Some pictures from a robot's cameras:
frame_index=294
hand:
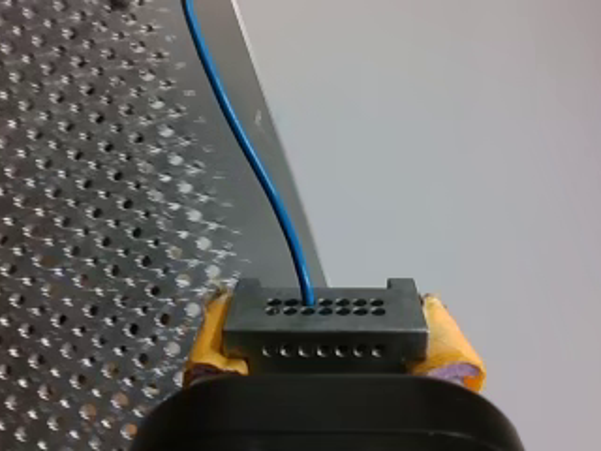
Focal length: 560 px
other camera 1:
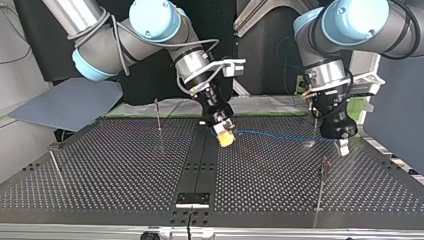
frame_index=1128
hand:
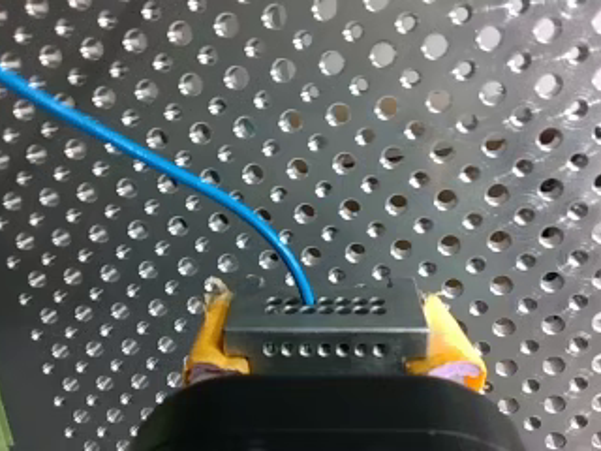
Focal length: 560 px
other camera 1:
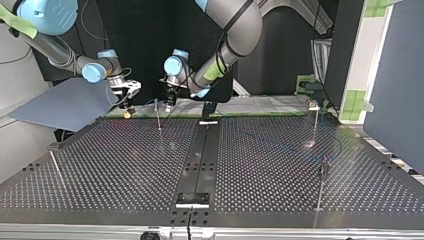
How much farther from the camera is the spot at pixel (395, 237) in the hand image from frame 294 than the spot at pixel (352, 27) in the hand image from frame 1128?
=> 18.6 centimetres
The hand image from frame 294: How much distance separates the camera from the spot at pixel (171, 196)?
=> 38.2 centimetres
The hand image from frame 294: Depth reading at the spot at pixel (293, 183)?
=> 39.4 centimetres
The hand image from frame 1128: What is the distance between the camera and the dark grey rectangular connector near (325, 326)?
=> 12.0 centimetres
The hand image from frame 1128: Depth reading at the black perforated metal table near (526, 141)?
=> 22.0 centimetres
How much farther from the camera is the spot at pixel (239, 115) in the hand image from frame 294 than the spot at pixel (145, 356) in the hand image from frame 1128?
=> 10.8 centimetres
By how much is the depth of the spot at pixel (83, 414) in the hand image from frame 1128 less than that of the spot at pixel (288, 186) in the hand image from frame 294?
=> 8.2 centimetres
